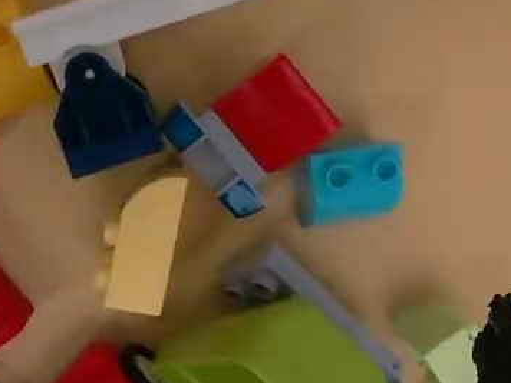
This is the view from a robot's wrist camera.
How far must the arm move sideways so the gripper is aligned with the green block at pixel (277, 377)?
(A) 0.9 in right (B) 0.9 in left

A

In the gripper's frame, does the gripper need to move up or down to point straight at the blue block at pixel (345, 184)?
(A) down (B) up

A

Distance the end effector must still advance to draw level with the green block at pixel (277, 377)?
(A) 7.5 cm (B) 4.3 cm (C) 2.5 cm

B

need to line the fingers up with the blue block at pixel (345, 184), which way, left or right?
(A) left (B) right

B

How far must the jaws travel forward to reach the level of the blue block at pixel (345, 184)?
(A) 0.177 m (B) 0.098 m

B

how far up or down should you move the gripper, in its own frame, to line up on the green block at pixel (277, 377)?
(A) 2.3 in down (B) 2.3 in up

A

